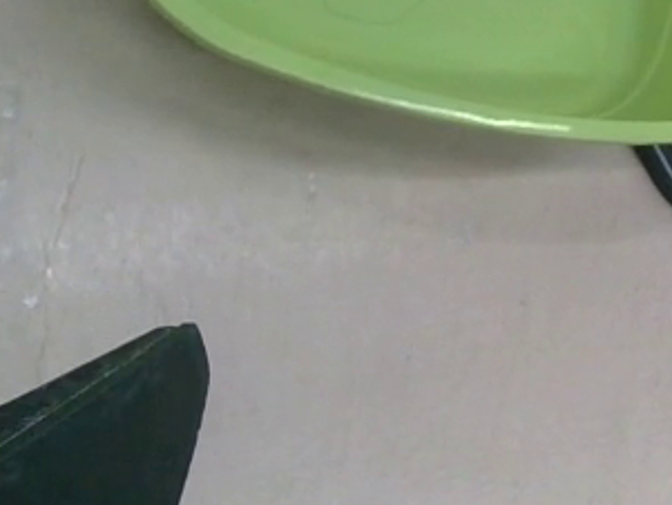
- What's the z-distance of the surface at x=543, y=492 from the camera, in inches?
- roughly 17.1 inches
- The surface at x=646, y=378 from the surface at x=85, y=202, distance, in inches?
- roughly 10.6 inches
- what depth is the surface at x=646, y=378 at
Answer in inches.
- roughly 18.1 inches
